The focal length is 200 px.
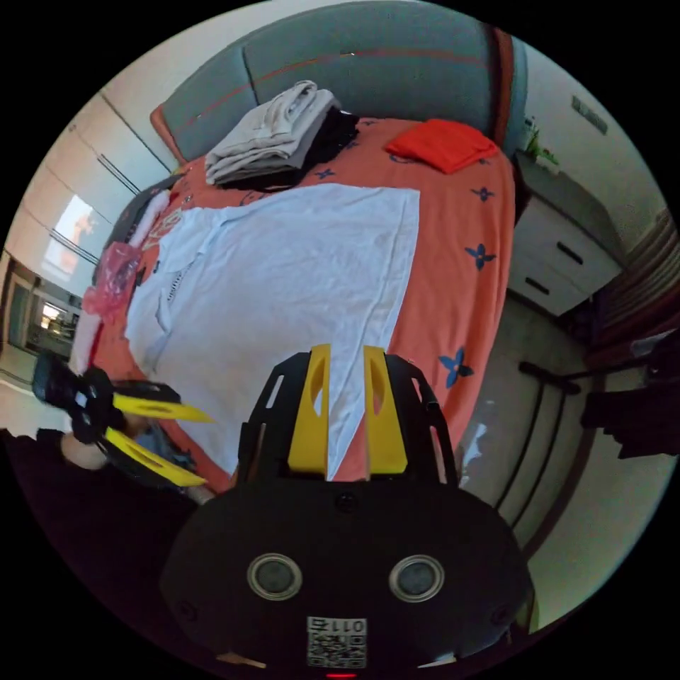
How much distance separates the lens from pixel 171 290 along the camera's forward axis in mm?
415

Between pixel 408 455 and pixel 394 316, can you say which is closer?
pixel 408 455

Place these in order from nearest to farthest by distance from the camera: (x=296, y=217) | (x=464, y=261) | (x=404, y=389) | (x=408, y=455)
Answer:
(x=408, y=455) → (x=404, y=389) → (x=464, y=261) → (x=296, y=217)

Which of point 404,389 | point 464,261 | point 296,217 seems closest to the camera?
point 404,389

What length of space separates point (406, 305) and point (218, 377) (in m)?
0.33

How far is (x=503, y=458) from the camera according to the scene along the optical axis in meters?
0.68

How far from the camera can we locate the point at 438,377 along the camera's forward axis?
236mm

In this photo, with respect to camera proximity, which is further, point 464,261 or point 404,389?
point 464,261

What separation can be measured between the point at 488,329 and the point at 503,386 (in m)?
0.82

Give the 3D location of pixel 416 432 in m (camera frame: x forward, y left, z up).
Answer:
(0.068, -0.029, -0.033)

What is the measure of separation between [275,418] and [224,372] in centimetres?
29.5

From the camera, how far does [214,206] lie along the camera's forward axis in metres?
0.47

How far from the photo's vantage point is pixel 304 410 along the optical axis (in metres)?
0.08

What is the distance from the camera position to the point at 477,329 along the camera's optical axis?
23.7cm

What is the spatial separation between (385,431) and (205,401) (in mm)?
362

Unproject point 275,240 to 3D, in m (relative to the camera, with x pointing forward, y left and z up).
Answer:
(0.353, 0.131, 0.210)

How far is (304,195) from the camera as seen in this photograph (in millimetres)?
349

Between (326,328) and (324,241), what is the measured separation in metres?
0.16

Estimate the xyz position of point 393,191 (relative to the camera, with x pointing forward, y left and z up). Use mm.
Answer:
(294, -97, 284)

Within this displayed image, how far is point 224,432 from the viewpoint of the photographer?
0.28 metres

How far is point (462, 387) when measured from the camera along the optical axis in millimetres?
227

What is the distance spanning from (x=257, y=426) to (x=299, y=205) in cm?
43.3
